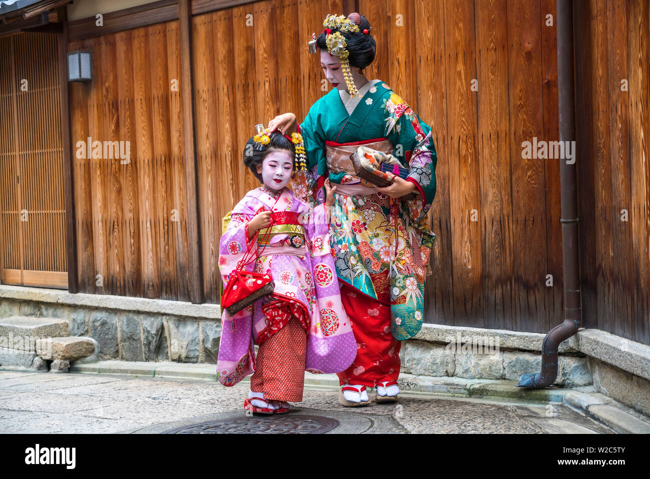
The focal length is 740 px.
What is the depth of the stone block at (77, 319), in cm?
786.7
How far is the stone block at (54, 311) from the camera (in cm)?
811.7
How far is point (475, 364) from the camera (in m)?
5.219
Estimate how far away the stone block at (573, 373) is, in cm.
483.2
